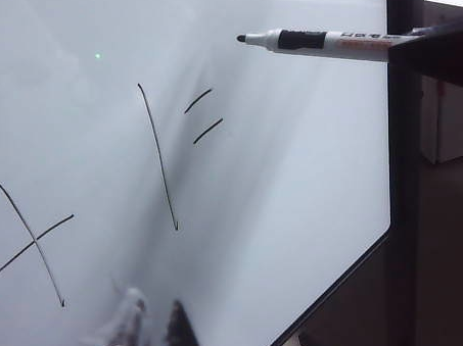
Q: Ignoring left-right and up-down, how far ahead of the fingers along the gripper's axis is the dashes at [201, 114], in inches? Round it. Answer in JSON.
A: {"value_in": 9}
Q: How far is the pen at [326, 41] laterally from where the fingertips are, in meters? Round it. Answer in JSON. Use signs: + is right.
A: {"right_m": 0.08}
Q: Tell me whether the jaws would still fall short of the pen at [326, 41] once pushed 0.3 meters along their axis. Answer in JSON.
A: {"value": false}
